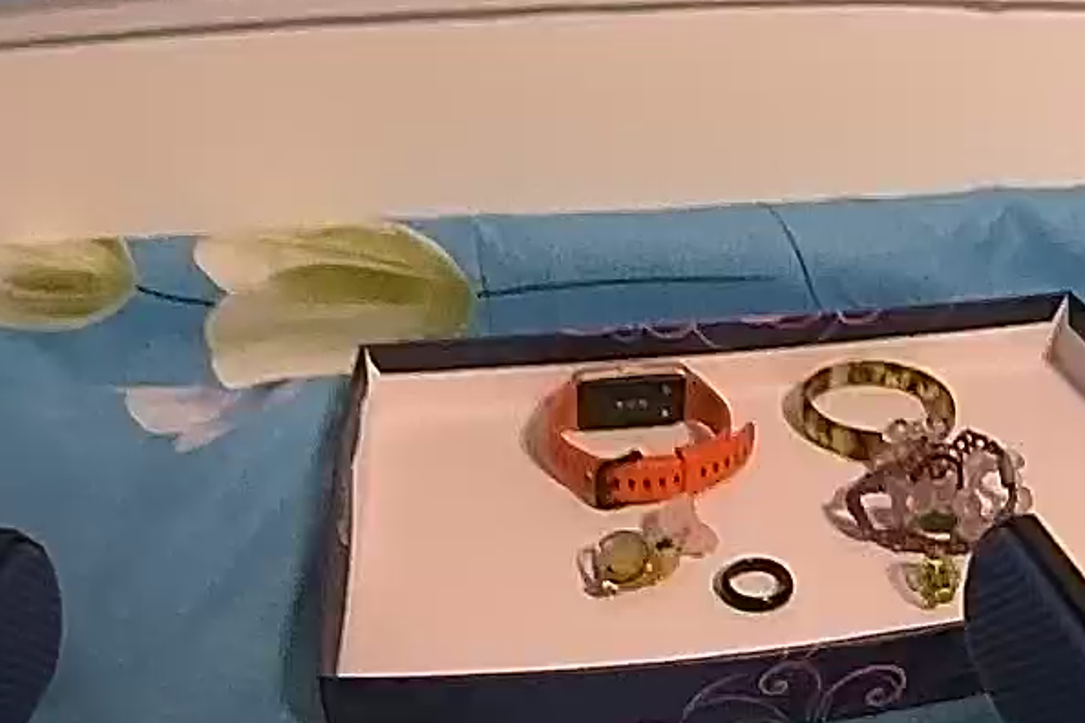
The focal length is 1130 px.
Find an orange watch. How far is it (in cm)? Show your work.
Position in the image: (612, 393)
Endpoints: (532, 439), (755, 433)
Size in pixels = √((755 − 532)² + (439 − 433)²) = 223 px
Actual size ≈ 7.7 cm
Depth = focal length × actual size / size in pixels = 1130 × 7.7 / 223 = 39.0 cm
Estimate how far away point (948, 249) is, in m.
0.499
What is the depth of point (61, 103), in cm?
48.7
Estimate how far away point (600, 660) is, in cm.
29.8
